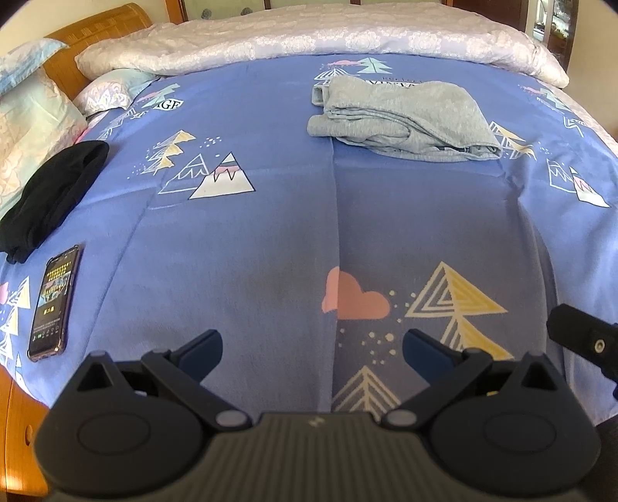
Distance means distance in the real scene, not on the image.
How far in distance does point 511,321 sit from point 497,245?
0.09 meters

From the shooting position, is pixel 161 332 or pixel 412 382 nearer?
pixel 412 382

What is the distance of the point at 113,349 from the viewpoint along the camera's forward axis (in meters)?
0.21

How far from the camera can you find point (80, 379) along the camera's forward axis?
6.3cm

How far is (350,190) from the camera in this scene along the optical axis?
0.31 meters

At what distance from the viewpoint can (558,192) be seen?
0.990 ft

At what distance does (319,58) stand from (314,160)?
0.54 meters

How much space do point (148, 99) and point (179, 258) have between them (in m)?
0.70

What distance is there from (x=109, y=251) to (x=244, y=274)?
0.647ft

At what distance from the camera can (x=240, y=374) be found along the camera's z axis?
20.0 centimetres

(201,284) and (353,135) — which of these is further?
(353,135)

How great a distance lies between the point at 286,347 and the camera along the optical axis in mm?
211

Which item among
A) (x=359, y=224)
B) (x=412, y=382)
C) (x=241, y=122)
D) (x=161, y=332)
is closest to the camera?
(x=412, y=382)

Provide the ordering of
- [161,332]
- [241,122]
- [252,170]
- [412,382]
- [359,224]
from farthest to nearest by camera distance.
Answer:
[241,122] > [252,170] > [359,224] > [161,332] > [412,382]

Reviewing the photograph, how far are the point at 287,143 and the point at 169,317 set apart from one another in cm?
28.5

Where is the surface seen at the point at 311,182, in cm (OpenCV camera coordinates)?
(-0.6, -10.0, 32.8)

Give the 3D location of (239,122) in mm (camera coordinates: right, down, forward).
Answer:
(-134, -254, 446)

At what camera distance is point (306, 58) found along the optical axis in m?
0.66

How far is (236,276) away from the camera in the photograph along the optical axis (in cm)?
25.6

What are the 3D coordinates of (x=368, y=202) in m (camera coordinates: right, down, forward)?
(0.056, -0.070, 0.301)

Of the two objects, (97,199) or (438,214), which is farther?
(97,199)

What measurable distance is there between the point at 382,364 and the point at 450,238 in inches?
5.87

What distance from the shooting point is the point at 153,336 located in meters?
0.22
